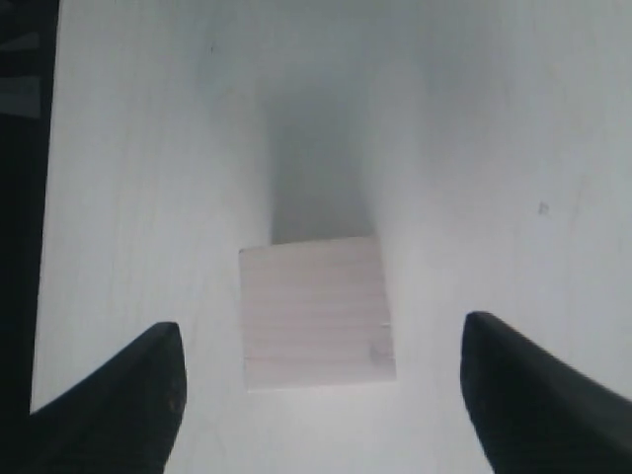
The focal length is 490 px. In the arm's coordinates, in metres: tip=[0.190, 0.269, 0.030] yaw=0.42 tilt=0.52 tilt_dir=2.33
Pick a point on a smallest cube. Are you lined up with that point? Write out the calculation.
Smallest cube: at (316, 311)
Going straight down, the gripper lands at: (325, 350)
Gap right in the picture ≈ -0.003 m
Gap up in the picture ≈ 0.010 m
Picture right, in the arm's axes = (cos(yaw), sin(yaw)) = (cos(0.42), sin(0.42)) = (0.913, 0.408)
Picture up, in the arm's axes = (-sin(yaw), cos(yaw)) = (-0.408, 0.913)
Move = gap right · picture right + gap up · picture up = -0.003 · (0.913, 0.408) + 0.010 · (-0.408, 0.913) = (-0.007, 0.008) m
New position = tip + move = (0.190, 0.269) + (-0.007, 0.008) = (0.183, 0.277) m
Length of the move = √((-0.007)² + 0.008²) = 0.011 m
Lined up (within 0.02 m)? 0.011 < 0.02, so yes
